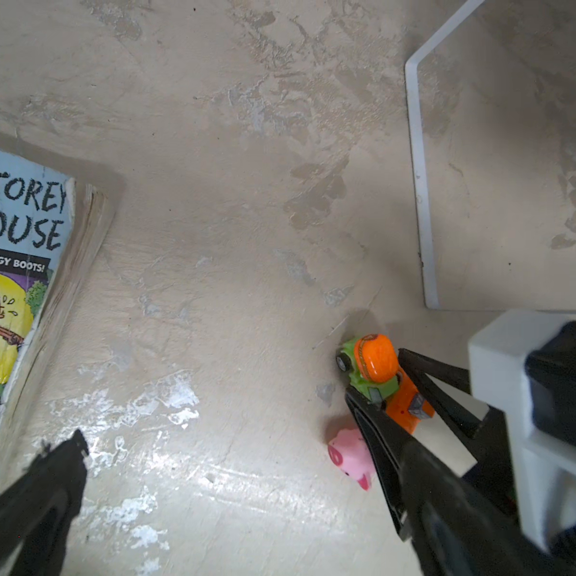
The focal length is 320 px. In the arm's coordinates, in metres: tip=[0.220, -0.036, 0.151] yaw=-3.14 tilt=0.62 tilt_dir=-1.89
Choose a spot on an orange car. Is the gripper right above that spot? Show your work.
Orange car: pixel (407, 406)
Spot straight below the gripper: (196, 379)
Offset right in the picture ≈ 0.155 m
Offset up in the picture ≈ -0.021 m
Picture right, in the arm's axes = (cos(yaw), sin(yaw)) = (cos(-3.14), sin(-3.14)) = (-1.000, -0.002)
Picture up, in the arm's axes = (-sin(yaw), cos(yaw)) = (0.002, -1.000)
Move = offset right × picture right + offset up × picture up = 0.155 × (-1.000, -0.002) + (-0.021) × (0.002, -1.000) = (-0.155, 0.021) m
Goal = tip + move = (0.220, -0.036) + (-0.155, 0.021) = (0.065, -0.015) m
Distance to move = √((-0.155)² + 0.021²) = 0.156 m
Lined up (within 0.02 m)? 0.156 ≥ 0.02, so no
